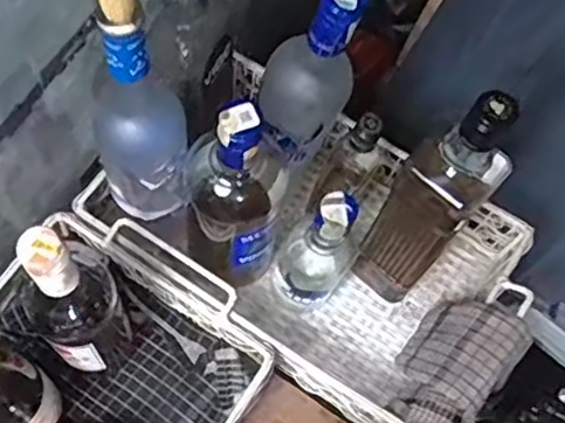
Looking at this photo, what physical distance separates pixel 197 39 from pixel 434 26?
0.808 feet

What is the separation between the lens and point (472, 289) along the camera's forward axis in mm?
743

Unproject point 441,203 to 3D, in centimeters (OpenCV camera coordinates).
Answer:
(11.8, -0.3, 55.4)

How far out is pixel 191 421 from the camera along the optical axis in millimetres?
648

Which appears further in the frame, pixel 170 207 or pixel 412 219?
pixel 170 207

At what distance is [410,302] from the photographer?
28.89 inches

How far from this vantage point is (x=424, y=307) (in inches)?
28.84

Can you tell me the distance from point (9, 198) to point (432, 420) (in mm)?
411

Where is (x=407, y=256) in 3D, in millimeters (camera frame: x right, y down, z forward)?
(107, 42, 633)

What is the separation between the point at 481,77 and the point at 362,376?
1.025 feet

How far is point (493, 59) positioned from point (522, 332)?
257 mm

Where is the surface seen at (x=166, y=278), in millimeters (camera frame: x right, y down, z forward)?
(-109, 64, 633)

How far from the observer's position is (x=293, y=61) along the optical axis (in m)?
0.548

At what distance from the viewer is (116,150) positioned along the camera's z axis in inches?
21.83

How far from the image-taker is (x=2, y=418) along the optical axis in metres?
0.508

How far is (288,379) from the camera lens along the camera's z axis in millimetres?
680

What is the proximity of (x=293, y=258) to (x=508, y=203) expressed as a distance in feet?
1.032

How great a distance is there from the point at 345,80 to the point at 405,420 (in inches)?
11.57

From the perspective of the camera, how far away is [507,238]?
743 mm
